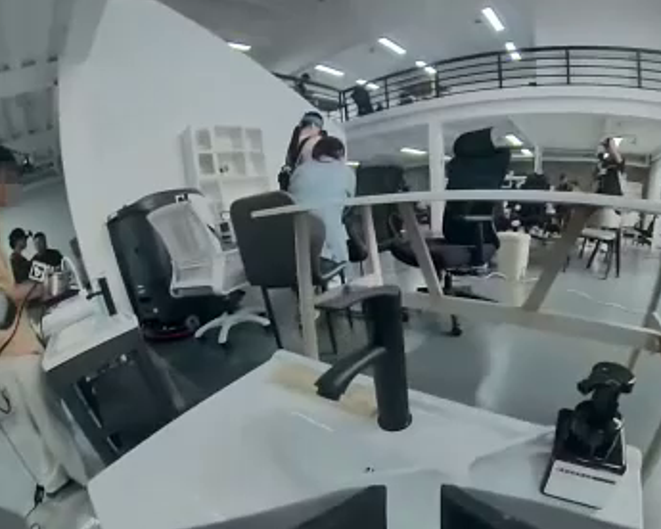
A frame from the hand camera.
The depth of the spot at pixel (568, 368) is 928 millimeters.
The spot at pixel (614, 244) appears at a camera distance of 2211 millimeters.
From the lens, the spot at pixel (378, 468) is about 261 millimeters away.
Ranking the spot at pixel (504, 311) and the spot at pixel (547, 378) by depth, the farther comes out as the spot at pixel (547, 378).
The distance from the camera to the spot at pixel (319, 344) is 1637 millimeters.
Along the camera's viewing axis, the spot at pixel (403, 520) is 195 millimeters out.
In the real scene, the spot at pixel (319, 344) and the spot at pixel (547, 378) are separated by 1212 millimeters, point to point.
